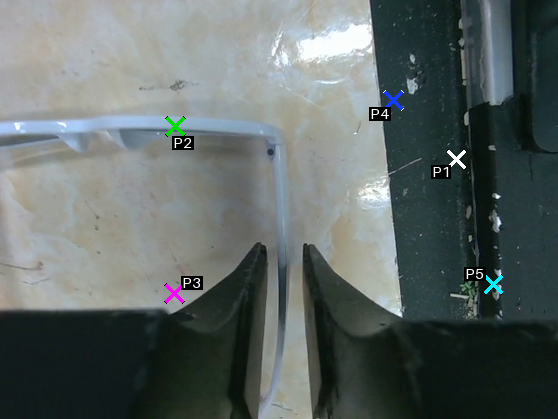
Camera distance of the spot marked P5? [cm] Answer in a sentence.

The camera is 15.3 centimeters from the spot marked P5.

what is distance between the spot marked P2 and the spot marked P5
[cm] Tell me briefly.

Looks like 15.9 centimeters.

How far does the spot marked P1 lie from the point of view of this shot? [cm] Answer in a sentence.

It's about 15.8 centimeters away.

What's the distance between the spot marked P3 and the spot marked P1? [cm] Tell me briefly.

~15.1 centimeters

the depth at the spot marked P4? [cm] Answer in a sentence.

It's 15.4 centimeters away.

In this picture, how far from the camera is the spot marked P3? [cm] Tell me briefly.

Approximately 17.0 centimeters.

